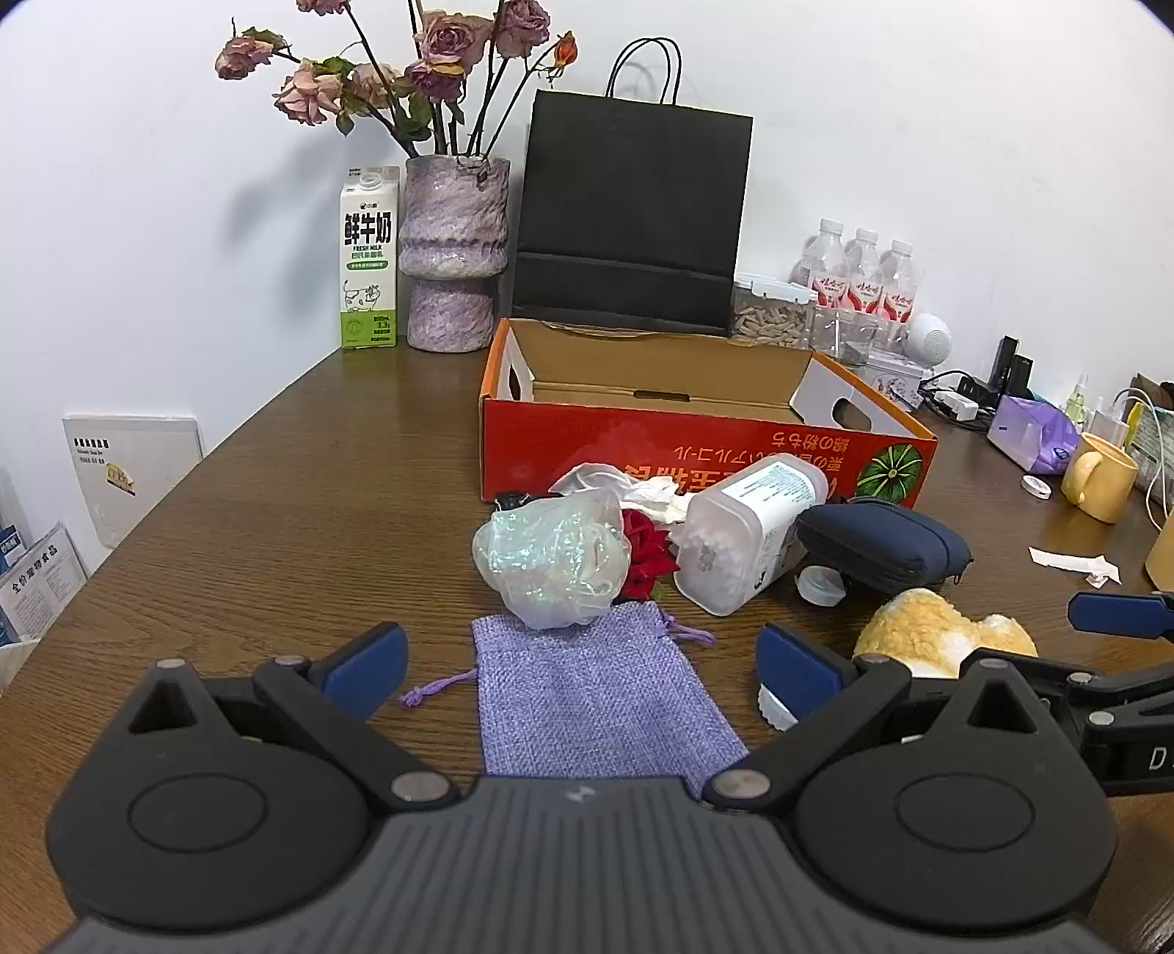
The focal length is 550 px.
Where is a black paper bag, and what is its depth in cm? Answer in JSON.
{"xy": [632, 213], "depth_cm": 57.1}
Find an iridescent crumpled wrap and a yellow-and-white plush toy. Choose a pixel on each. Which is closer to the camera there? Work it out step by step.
Iridescent crumpled wrap: pixel (551, 558), depth ≈ 21.7 cm
Yellow-and-white plush toy: pixel (940, 635), depth ≈ 18.7 cm
Compare the depths: 18.7 < 21.7
Closer: yellow-and-white plush toy
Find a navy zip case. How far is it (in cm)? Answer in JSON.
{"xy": [881, 544], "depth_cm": 22.2}
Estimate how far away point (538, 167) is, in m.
0.542
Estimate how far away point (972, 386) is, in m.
0.727
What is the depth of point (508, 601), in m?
0.225
